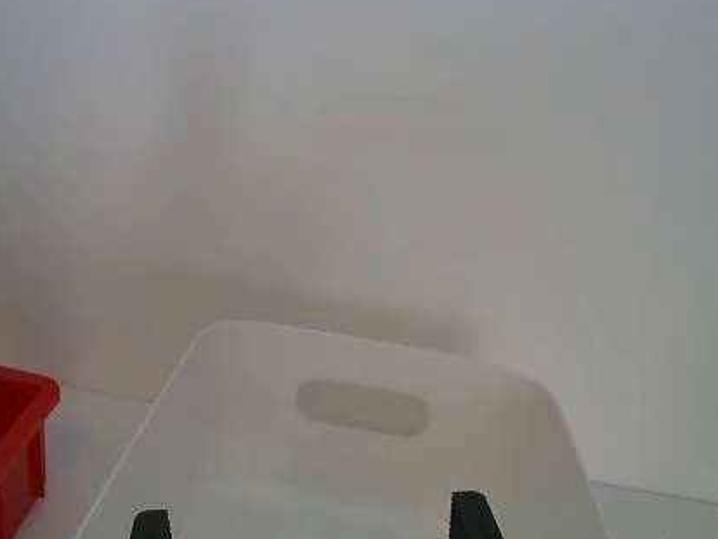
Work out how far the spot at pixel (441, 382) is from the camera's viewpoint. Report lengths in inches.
15.4 inches.
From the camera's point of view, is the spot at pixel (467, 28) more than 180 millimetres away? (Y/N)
Y.
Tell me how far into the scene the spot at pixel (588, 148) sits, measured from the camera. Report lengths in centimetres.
40.3 centimetres.
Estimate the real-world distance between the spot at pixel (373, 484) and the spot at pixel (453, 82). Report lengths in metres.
0.240 metres.
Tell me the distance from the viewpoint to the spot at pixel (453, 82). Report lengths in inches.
15.5 inches.
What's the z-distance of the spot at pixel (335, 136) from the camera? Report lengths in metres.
0.409 metres.
